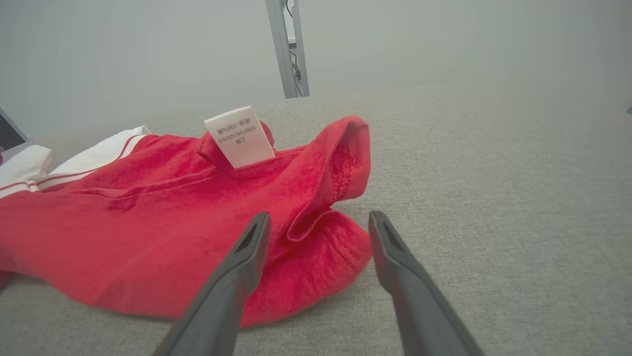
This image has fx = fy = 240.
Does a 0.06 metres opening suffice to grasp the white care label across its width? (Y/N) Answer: Y.
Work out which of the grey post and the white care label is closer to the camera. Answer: white care label
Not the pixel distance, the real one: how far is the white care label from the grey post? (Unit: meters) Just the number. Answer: 0.607
